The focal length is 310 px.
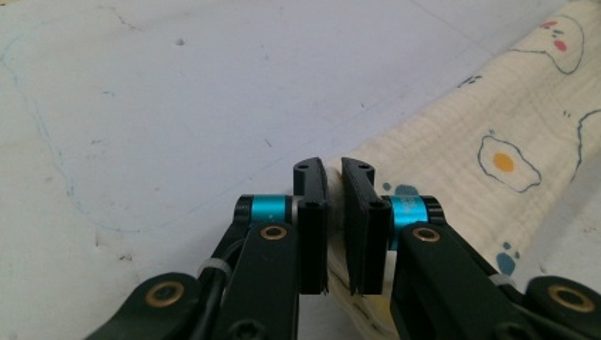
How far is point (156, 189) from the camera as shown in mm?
146

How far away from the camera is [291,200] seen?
86 millimetres

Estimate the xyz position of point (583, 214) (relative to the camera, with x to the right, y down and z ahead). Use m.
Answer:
(0.151, 0.024, 0.163)

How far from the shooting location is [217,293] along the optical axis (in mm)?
60

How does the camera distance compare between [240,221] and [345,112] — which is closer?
[240,221]

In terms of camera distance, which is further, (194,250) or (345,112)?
(345,112)

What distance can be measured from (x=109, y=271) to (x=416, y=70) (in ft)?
0.703

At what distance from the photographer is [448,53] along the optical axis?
23.0 cm

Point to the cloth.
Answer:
(489, 163)

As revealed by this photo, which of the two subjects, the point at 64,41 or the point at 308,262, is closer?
the point at 308,262

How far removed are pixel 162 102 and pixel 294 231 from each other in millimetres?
141

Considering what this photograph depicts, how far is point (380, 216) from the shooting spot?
77mm

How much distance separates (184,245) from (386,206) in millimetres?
94

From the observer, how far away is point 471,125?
0.501ft

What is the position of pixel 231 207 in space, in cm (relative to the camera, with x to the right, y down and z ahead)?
(-3.3, 1.8, 14.5)

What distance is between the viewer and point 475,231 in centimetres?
11.3

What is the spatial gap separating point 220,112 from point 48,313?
0.117m

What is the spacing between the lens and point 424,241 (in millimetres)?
69
